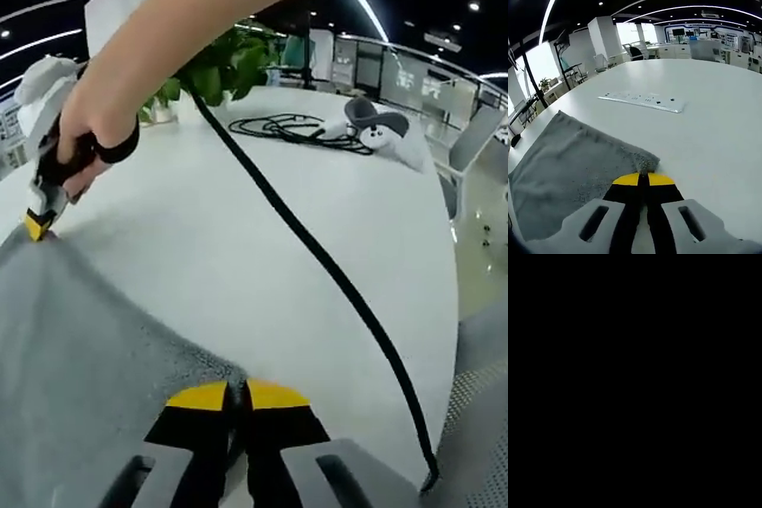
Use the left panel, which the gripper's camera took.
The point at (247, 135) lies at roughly 466 millimeters from the camera.
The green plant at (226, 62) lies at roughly 406 millimeters from the camera.
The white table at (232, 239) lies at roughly 223 millimeters from the camera.
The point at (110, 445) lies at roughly 88 millimeters from the camera.
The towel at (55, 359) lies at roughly 121 millimeters from the camera.
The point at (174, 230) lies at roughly 234 millimeters from the camera.
